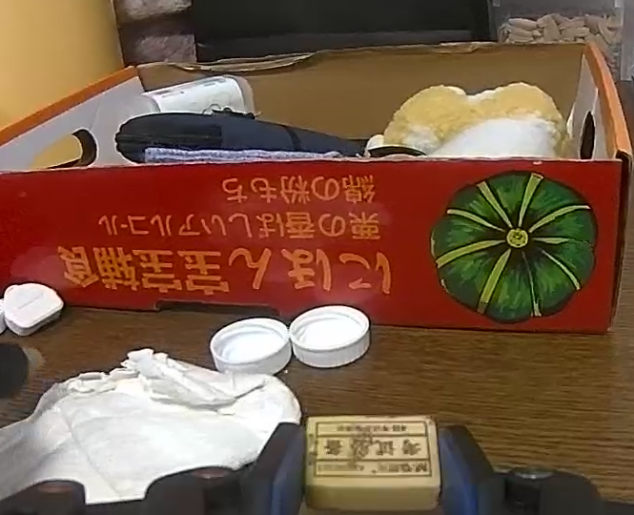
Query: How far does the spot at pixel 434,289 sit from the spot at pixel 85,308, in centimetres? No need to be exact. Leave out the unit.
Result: 17
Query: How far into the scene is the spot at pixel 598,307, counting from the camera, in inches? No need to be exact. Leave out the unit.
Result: 10
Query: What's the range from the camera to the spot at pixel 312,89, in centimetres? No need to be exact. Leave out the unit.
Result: 48
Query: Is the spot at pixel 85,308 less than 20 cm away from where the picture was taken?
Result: No.
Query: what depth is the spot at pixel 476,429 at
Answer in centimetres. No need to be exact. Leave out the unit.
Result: 22
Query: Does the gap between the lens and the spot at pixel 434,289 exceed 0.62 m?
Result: No.
